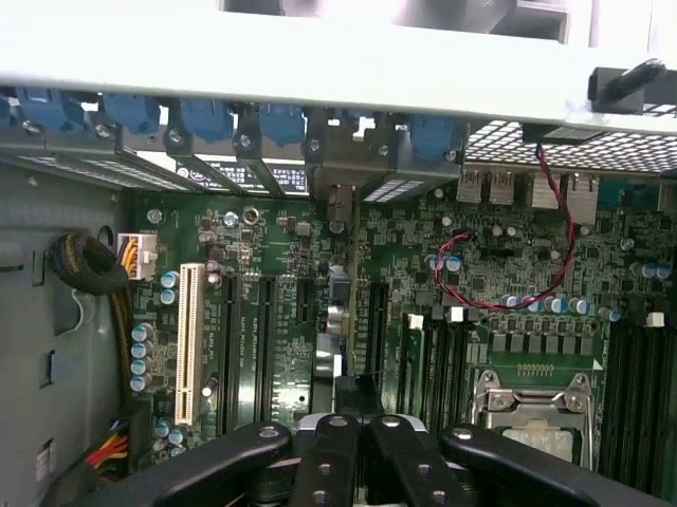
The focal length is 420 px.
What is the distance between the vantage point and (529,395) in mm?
240

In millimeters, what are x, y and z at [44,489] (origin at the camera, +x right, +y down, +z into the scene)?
(-123, 97, 173)

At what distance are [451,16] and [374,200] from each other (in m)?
0.130

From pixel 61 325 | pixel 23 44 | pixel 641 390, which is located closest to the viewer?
pixel 23 44

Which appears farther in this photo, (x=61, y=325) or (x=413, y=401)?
(x=413, y=401)

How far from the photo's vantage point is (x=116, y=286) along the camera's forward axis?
0.184m

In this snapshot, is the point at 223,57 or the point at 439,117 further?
the point at 439,117

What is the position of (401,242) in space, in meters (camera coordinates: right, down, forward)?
(0.036, -0.009, 0.237)

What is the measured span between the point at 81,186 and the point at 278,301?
11.1 cm

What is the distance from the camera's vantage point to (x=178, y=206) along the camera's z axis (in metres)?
0.230

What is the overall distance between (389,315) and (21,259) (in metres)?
0.172

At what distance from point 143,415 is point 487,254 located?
0.209 meters

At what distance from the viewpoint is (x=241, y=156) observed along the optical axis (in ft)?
0.406

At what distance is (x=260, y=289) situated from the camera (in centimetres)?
22.7

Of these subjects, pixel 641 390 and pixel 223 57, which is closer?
pixel 223 57

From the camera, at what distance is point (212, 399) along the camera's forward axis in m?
0.232

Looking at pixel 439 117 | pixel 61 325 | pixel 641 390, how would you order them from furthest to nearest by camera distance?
pixel 641 390
pixel 61 325
pixel 439 117

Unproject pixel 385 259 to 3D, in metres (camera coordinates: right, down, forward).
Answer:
(0.027, 0.000, 0.237)

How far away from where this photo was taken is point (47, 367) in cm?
17.1

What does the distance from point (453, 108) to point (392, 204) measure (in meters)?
0.152

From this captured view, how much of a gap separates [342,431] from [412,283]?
0.144 metres

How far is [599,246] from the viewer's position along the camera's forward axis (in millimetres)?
242

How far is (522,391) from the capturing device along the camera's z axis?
240 millimetres
